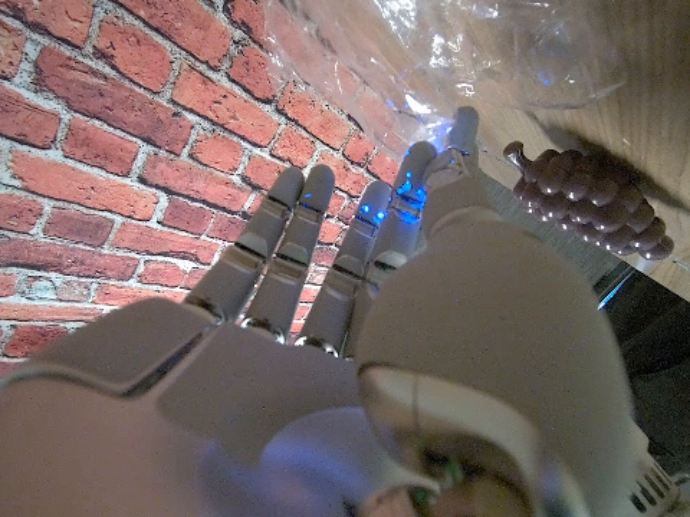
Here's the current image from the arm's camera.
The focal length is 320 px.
Input: Need to know the nearer one: the spot at (88, 134) or the spot at (16, 287).
Output: the spot at (88, 134)
Input: Need to know the nearer one: the spot at (98, 277) or the spot at (26, 184).
Output: the spot at (26, 184)
Input: Need to know the nearer one: the spot at (664, 42) or the spot at (0, 52).
Output: the spot at (664, 42)
